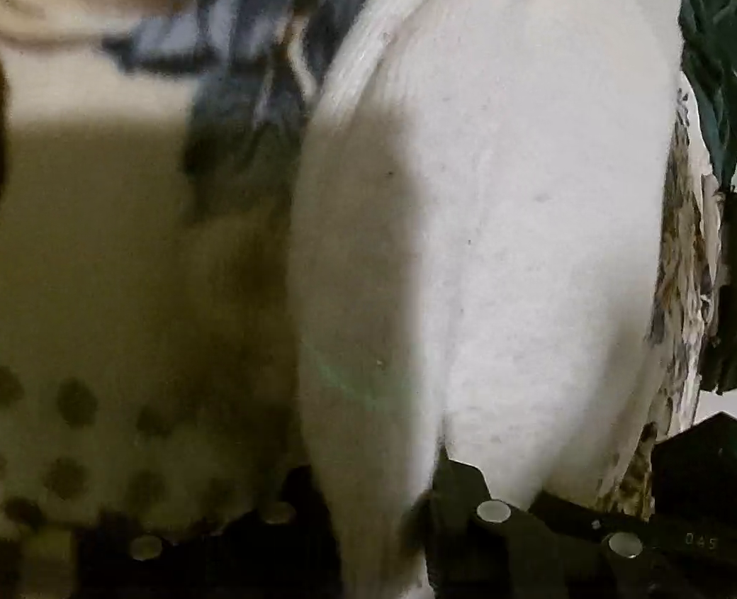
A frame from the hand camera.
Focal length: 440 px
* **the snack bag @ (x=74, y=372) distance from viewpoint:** not in the image
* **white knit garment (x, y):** (x=484, y=188)
